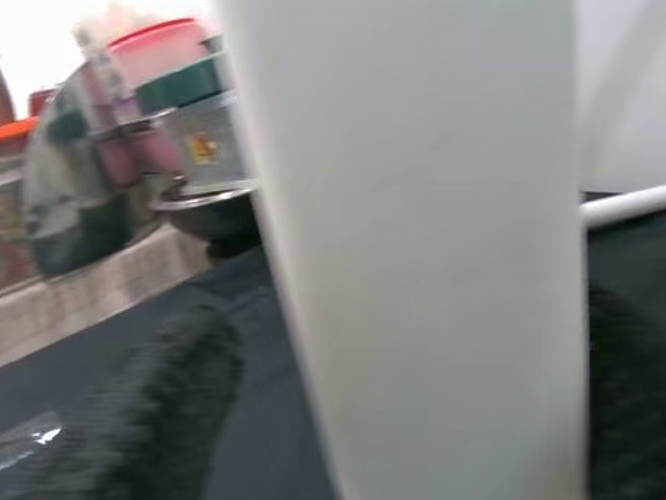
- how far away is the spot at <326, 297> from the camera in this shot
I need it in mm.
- 73 mm.
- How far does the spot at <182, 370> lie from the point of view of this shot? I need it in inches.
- 2.9 in.
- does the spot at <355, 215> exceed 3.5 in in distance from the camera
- No.
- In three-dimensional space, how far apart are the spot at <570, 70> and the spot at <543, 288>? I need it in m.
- 0.027 m.
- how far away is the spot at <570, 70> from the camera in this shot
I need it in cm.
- 6.5 cm.
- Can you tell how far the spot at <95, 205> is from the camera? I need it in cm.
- 97.2 cm.
